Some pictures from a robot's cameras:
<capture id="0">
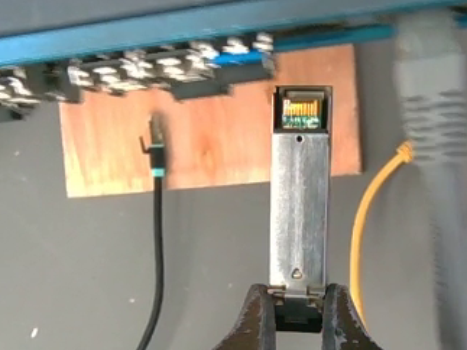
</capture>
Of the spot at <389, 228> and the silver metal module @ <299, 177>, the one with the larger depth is the spot at <389, 228>.
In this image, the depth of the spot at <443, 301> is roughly 12.8 cm.
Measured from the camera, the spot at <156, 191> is 41.9 cm away.
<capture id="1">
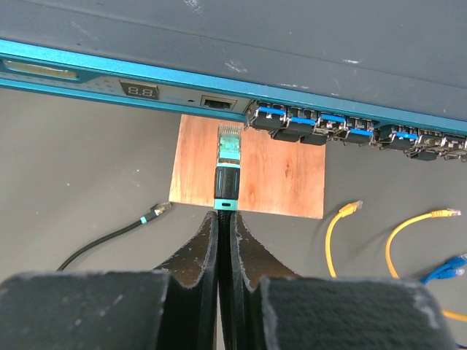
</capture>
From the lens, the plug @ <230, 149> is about 13.7 cm away.
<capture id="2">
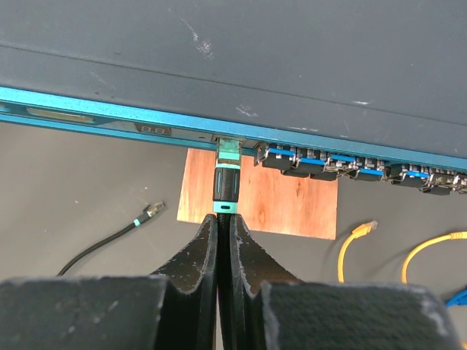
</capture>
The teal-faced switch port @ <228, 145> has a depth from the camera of 13.7 cm.
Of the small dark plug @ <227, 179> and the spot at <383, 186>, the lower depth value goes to the small dark plug @ <227, 179>.
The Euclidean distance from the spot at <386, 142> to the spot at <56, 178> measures 40.8 cm.
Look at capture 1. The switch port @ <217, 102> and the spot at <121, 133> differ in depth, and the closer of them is the switch port @ <217, 102>.
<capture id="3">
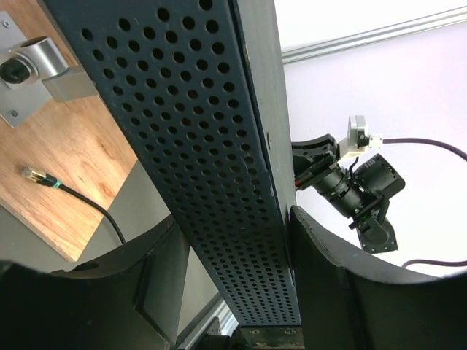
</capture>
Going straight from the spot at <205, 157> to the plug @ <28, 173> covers 32.5 cm.
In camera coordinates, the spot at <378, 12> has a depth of 80.2 cm.
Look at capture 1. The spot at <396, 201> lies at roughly 44.9 cm from the camera.
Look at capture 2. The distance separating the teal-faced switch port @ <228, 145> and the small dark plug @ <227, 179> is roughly 1.6 cm.
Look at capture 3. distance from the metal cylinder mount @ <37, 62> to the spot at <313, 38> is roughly 79.1 cm
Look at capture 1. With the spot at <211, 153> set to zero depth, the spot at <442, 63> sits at -27.6 cm.
